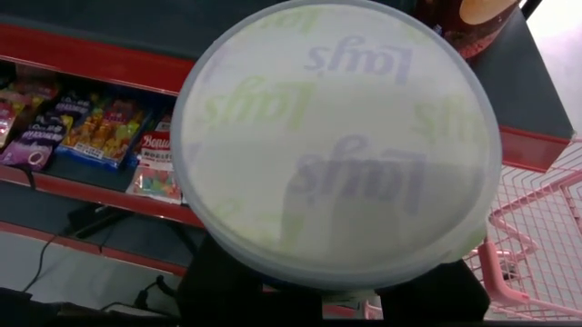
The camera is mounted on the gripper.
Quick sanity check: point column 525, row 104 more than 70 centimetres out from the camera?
no
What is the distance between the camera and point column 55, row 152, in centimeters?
~69.8 centimetres
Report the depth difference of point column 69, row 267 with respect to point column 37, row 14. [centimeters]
~71.6 centimetres
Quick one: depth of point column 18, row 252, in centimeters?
~106.3 centimetres
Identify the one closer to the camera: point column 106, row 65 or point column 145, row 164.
point column 106, row 65
